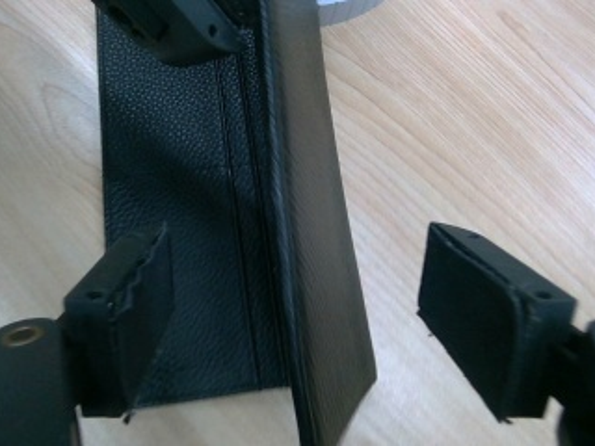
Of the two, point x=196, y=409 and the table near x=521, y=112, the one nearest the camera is point x=196, y=409.
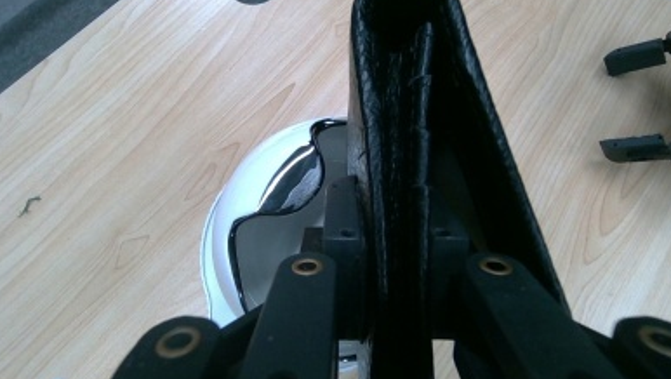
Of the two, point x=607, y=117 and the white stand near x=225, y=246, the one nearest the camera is the white stand near x=225, y=246.
